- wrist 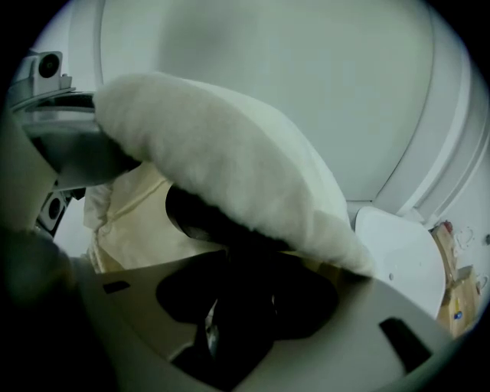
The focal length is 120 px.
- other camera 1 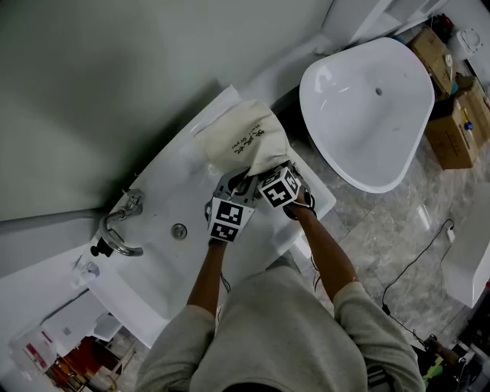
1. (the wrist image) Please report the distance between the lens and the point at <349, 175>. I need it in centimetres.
About 47.0 cm from the camera.
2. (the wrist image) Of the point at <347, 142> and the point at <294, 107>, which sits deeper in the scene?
My answer is the point at <347, 142>.
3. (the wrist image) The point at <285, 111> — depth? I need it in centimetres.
About 31.9 cm.
